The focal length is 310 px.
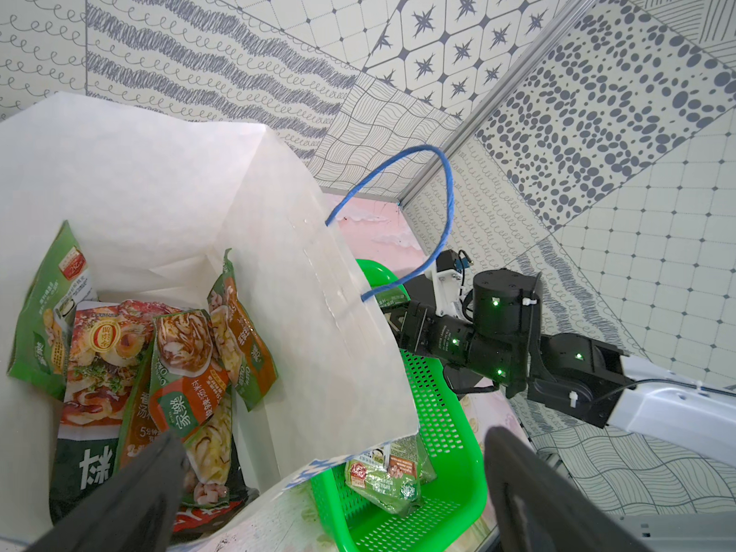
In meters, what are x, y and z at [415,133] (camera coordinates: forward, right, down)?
(0.812, 0.117, -0.343)

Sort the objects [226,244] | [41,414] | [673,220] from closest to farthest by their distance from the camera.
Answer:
[41,414], [226,244], [673,220]

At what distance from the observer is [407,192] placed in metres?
1.02

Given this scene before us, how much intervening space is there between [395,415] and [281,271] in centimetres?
18.9

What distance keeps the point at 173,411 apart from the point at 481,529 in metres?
0.52

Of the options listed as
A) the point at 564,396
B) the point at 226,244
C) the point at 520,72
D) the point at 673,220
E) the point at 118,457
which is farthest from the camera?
the point at 520,72

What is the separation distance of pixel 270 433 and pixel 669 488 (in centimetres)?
75.1

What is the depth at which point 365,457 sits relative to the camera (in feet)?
1.41

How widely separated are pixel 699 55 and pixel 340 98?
618 millimetres

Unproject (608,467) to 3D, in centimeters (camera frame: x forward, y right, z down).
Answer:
(71.4, 48.9, 36.9)

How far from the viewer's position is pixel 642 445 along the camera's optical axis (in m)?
0.67

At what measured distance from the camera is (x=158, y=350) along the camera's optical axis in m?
0.29

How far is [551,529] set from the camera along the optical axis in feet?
0.24

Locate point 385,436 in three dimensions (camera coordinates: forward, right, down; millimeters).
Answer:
(223, 11, 104)

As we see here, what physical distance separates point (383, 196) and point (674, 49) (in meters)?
0.63

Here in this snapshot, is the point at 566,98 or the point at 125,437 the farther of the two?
the point at 566,98

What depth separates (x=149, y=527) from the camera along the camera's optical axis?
76 millimetres

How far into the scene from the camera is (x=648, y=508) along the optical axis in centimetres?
67.2

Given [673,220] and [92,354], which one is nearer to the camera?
[92,354]

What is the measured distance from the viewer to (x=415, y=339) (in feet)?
1.42

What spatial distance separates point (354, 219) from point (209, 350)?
50.2 centimetres

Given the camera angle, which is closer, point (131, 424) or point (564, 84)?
point (131, 424)

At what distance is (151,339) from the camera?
0.30m
